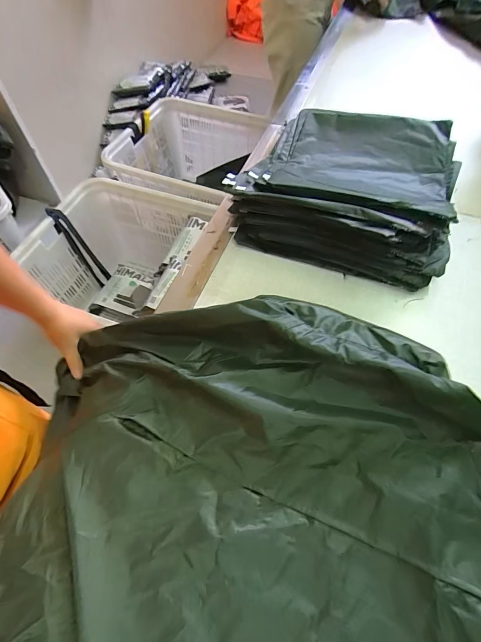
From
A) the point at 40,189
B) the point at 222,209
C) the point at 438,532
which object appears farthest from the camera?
the point at 40,189

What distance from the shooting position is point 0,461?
0.44 metres

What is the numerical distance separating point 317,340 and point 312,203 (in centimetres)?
22.0

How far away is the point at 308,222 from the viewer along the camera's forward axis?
48.3cm

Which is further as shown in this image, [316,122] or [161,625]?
[316,122]

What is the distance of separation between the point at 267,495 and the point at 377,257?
344mm

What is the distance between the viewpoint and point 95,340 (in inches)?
18.24

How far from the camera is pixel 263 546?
309mm

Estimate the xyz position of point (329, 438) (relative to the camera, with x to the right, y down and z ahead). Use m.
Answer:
(0.093, 0.122, 0.345)

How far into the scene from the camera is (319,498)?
329 mm

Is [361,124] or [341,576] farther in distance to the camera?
[361,124]

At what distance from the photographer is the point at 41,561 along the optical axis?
1.018ft

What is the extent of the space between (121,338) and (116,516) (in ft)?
0.67

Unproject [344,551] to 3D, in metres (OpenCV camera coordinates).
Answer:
(0.098, 0.215, 0.309)

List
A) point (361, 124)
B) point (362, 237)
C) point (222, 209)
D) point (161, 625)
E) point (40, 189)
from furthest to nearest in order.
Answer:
point (40, 189), point (361, 124), point (222, 209), point (362, 237), point (161, 625)

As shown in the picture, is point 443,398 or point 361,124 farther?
point 361,124

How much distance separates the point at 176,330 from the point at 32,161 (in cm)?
156.6

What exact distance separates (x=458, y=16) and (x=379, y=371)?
134.0 cm

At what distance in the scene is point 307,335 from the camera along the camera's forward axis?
0.36m

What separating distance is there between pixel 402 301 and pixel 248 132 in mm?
1437

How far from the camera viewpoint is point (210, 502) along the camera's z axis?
0.33m

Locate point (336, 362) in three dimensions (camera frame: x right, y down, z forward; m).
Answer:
(0.104, 0.044, 0.359)

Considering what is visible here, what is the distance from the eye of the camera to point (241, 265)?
51.3cm
